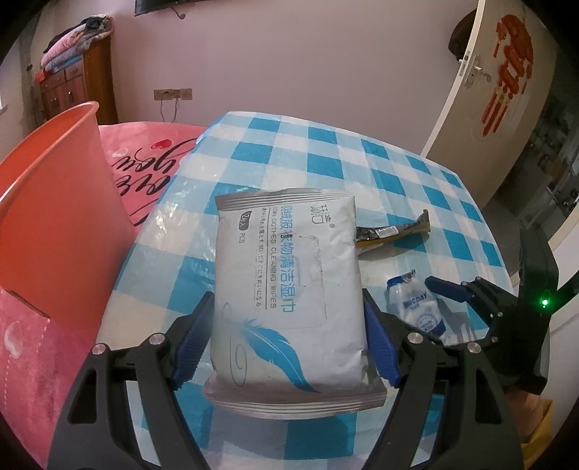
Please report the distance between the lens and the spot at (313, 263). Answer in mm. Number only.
113
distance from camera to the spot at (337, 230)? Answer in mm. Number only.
123
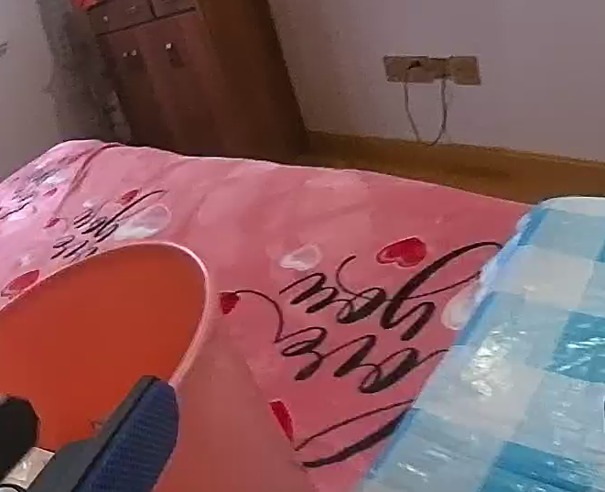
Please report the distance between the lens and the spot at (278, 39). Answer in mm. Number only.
2049
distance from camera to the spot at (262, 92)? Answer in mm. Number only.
2063
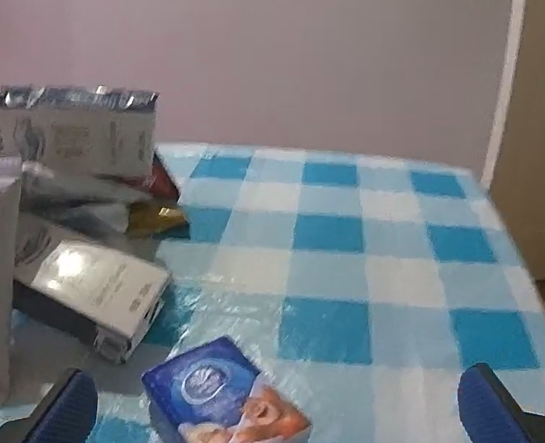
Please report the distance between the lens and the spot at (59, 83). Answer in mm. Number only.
1554
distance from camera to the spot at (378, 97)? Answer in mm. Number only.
1405
